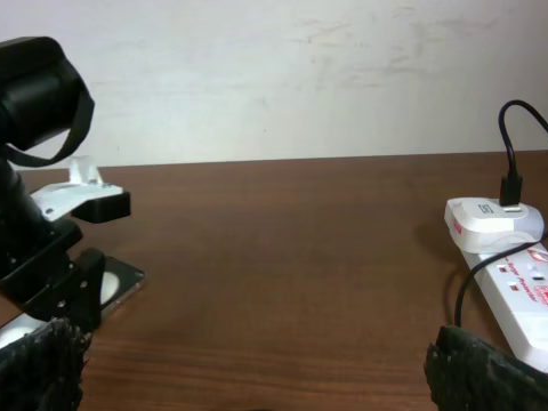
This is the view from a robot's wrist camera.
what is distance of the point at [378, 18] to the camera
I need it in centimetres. It's roughly 50.8 cm from the lens.
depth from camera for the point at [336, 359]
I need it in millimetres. Looks like 283 mm.
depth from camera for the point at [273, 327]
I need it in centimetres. Its depth is about 31.5 cm.
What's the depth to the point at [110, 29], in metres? Around 0.542 m.
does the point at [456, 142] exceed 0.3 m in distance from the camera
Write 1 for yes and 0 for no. 1
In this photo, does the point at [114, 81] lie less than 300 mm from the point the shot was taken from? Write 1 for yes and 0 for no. 0
